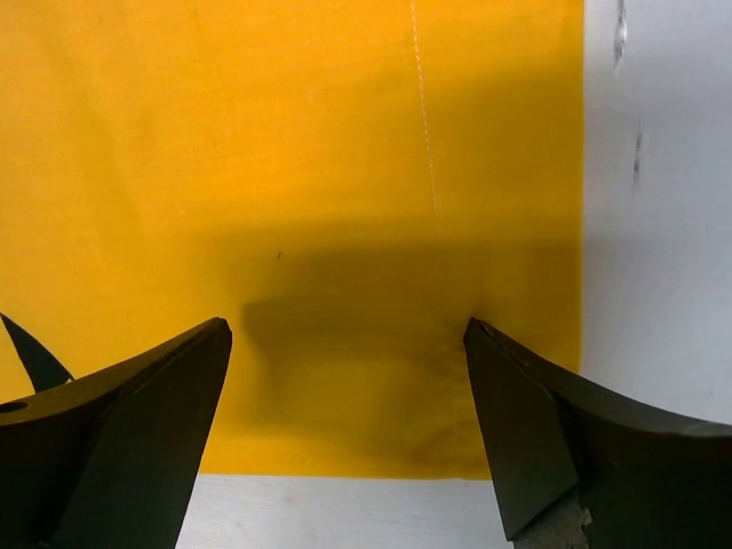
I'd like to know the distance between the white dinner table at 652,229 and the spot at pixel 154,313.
approx 16.8 cm

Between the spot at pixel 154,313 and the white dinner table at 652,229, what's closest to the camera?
The white dinner table at 652,229, it seems.

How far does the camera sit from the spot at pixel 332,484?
Looks like 18.5 cm.

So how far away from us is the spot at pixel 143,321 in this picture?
Its depth is about 16.9 cm.

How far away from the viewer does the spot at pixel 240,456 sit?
Close to 18.8 cm.

